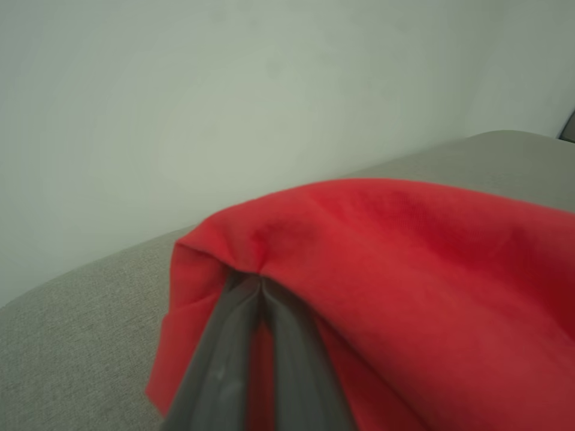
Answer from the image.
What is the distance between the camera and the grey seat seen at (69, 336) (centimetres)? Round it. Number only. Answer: 17
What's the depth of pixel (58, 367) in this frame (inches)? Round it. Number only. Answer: 6
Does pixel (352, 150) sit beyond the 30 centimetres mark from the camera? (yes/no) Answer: yes
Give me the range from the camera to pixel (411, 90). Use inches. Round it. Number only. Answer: 17
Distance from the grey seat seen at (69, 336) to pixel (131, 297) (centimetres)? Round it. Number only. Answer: 4
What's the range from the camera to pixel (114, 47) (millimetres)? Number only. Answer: 245
